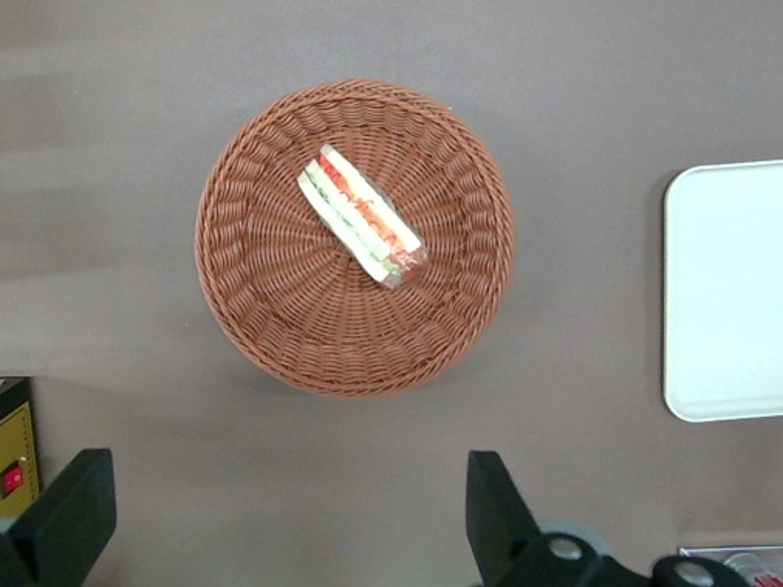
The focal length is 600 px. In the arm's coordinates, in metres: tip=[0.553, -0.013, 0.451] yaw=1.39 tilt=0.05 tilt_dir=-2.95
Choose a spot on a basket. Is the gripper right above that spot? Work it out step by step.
Basket: pixel (259, 305)
Where the gripper would land: (333, 266)
Offset right in the image: about -0.074 m
Offset up in the image: about -0.039 m
Image right, in the arm's axes = (cos(yaw), sin(yaw)) = (cos(1.39), sin(1.39)) = (0.180, 0.984)
Image up, in the arm's axes = (-sin(yaw), cos(yaw)) = (-0.984, 0.180)
Move = offset right * image right + offset up * image up = -0.074 * (0.180, 0.984) + (-0.039) * (-0.984, 0.180) = (0.025, -0.080) m
Target = tip + move = (0.553, -0.013) + (0.025, -0.080) = (0.578, -0.093) m
Distance to move = sqrt(0.025^2 + (-0.080)^2) = 0.084 m
Lined up (within 0.02 m)? 0.084 >= 0.02, so no
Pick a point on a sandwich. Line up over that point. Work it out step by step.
Sandwich: pixel (364, 214)
Where the gripper would land: (333, 266)
Offset right in the image: about 0.029 m
Offset up in the image: about 0.054 m
Image right, in the arm's axes = (cos(yaw), sin(yaw)) = (cos(1.39), sin(1.39)) = (0.180, 0.984)
Image up, in the arm's axes = (-sin(yaw), cos(yaw)) = (-0.984, 0.180)
Move = offset right * image right + offset up * image up = 0.029 * (0.180, 0.984) + 0.054 * (-0.984, 0.180) = (-0.048, 0.038) m
Target = tip + move = (0.553, -0.013) + (-0.048, 0.038) = (0.505, 0.025) m
Distance to move = sqrt((-0.048)^2 + 0.038^2) = 0.061 m
Lined up already (within 0.02 m)? 0.061 >= 0.02, so no
